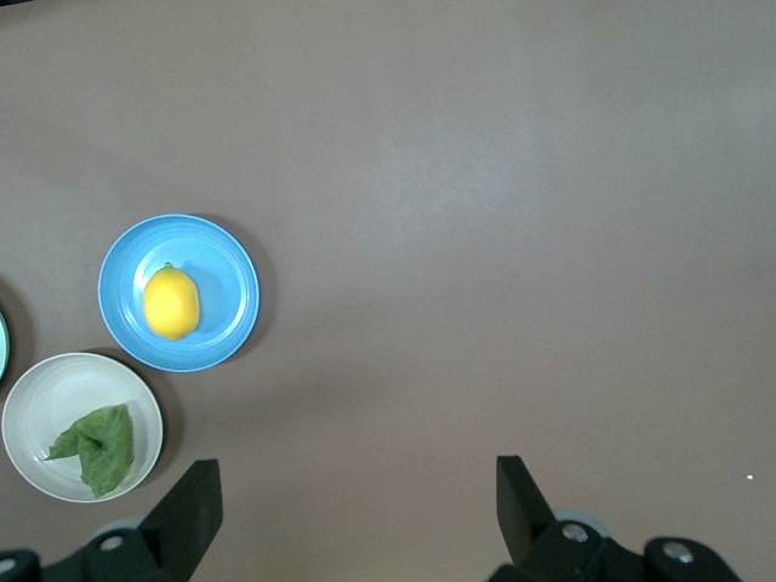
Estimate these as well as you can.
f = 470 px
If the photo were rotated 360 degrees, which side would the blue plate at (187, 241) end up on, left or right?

left

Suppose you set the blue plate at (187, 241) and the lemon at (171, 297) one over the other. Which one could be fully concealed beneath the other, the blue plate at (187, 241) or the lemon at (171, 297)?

the lemon

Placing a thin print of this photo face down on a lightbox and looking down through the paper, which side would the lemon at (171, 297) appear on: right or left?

right

